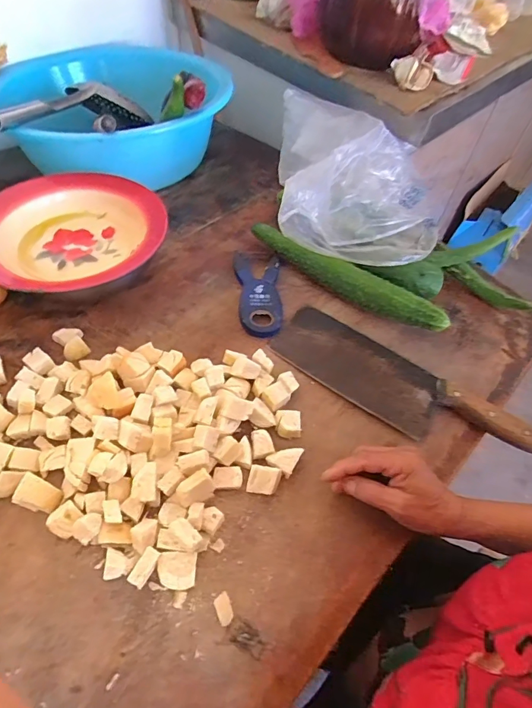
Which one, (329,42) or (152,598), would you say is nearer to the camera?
(152,598)

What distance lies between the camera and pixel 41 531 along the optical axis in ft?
1.347

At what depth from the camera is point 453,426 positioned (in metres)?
0.513

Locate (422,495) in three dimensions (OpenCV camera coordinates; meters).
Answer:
(0.142, 0.128, 0.402)

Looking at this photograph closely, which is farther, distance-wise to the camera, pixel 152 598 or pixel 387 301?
pixel 387 301

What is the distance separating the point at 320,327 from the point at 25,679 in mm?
446

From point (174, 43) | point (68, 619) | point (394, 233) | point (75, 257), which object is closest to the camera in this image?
point (68, 619)

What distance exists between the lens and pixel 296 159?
2.245ft

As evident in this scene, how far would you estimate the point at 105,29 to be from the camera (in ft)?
3.477

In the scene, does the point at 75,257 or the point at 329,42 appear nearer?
the point at 75,257

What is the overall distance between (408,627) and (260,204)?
60.9 cm

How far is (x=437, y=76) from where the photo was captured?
666 millimetres

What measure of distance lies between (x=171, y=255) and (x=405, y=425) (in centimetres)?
39.1

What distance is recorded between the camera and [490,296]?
2.033ft

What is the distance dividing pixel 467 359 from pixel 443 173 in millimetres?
633

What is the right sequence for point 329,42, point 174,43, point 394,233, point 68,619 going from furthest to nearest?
point 174,43 > point 329,42 > point 394,233 > point 68,619

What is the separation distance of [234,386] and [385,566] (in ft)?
0.769

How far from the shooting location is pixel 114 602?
388 millimetres

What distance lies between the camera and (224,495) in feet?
1.464

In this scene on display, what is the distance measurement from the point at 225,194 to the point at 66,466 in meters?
0.492

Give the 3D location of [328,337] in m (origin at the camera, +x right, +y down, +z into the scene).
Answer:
(0.078, -0.021, 0.559)

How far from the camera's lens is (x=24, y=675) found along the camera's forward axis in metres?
0.350

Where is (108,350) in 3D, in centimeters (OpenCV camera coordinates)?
(-18.5, -0.5, 52.1)
